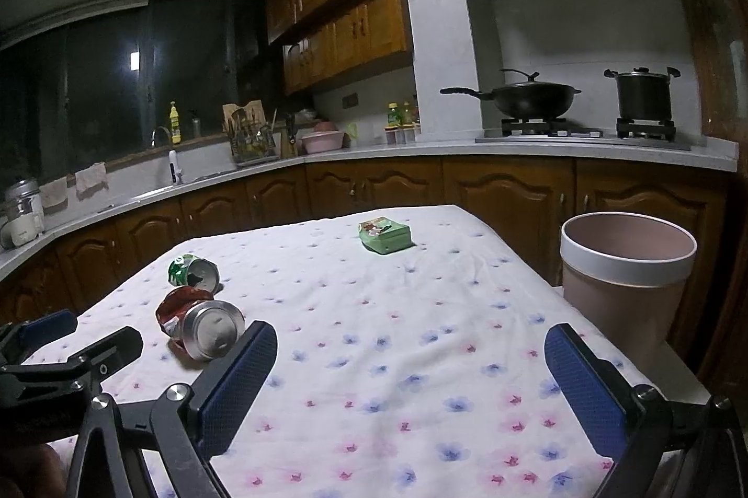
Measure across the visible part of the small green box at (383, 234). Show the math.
Physical size ≈ 7.8 cm
Endpoints: (361, 242), (409, 227)
Apparent size = √((409 - 361)² + (242 - 227)²) = 50 px
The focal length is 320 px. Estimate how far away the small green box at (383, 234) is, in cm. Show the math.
Distance from the camera = focal length × physical size / apparent size = 320 × 7.8 / 50 = 49.9 cm
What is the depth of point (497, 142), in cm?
101.3
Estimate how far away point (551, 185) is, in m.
0.858
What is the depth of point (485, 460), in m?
0.135
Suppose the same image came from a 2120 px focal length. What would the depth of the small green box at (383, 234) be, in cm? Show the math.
Distance from the camera = focal length × physical size / apparent size = 2120 × 7.8 / 50 = 330.7 cm
